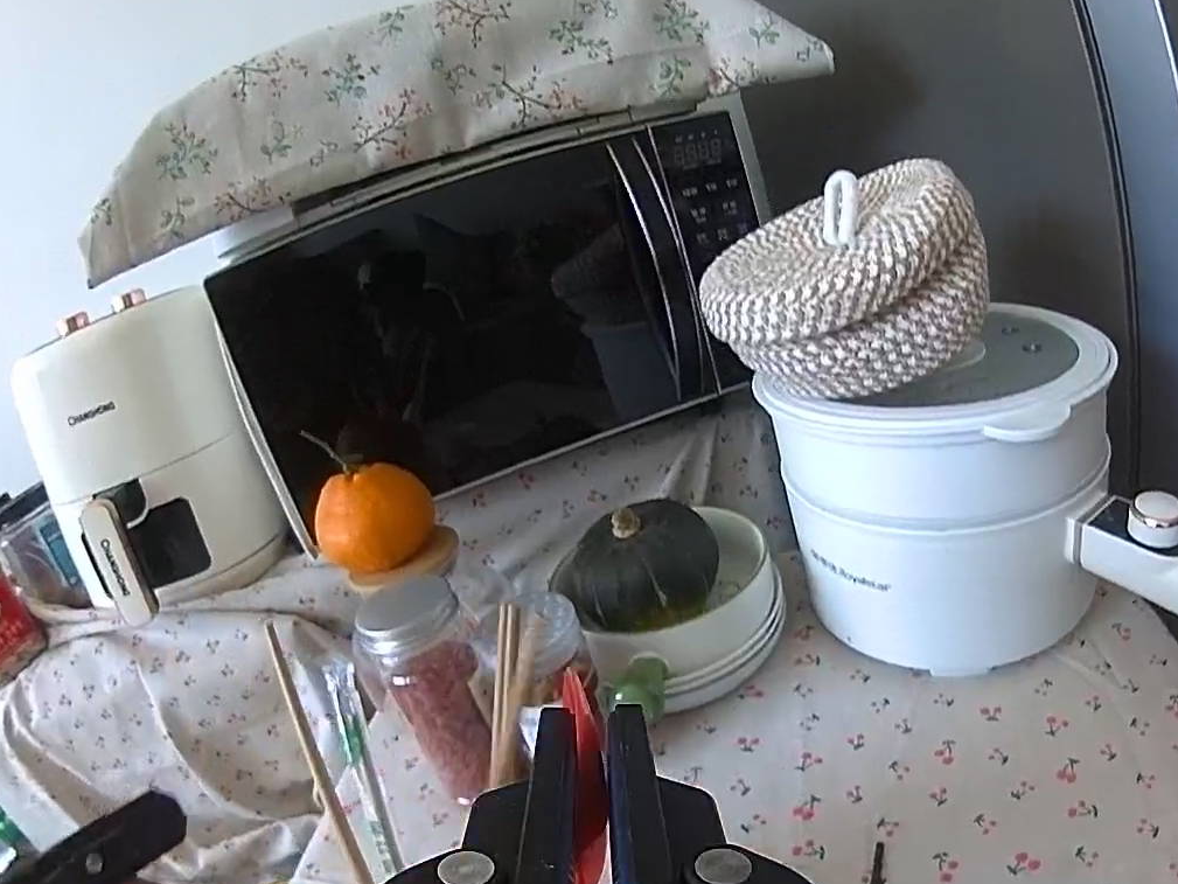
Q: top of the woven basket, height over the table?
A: Around 286 mm
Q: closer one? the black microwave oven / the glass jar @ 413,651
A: The glass jar
